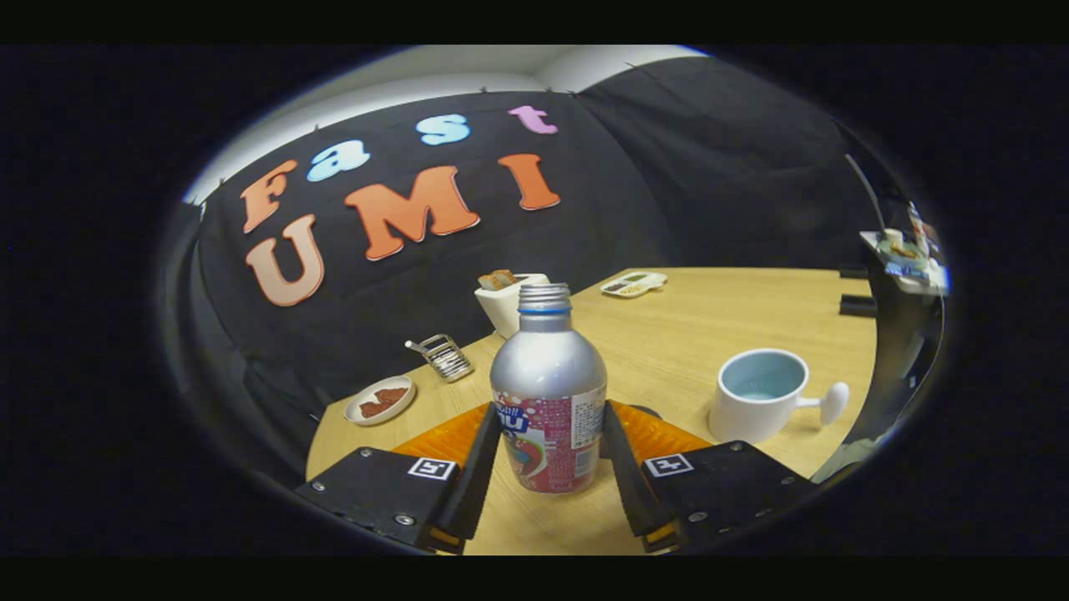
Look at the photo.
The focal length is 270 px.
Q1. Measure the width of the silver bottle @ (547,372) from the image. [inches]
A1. approximately 2.1in

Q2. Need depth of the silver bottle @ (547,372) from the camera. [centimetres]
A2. approximately 11.6cm

